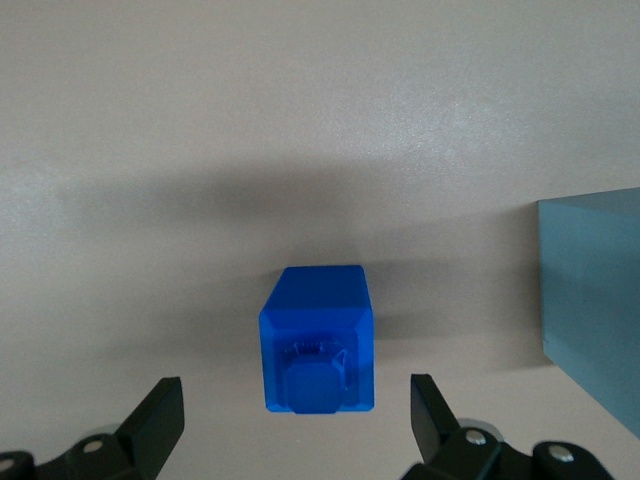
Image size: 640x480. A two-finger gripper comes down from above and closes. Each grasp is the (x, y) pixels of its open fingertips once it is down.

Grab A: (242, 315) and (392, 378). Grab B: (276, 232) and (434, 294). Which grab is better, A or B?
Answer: A

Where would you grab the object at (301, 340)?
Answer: [[241, 345], [395, 346]]

